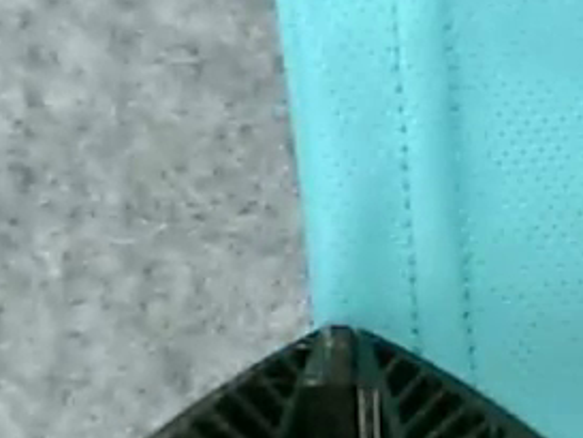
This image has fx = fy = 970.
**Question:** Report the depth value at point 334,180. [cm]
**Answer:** 12.2 cm

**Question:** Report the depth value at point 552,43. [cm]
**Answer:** 11.6 cm

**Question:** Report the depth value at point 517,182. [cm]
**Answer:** 11.9 cm

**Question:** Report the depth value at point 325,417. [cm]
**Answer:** 11.2 cm

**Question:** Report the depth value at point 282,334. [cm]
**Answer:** 13.0 cm

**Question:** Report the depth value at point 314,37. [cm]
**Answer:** 12.1 cm

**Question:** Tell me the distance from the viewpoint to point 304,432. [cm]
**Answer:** 11.2 cm

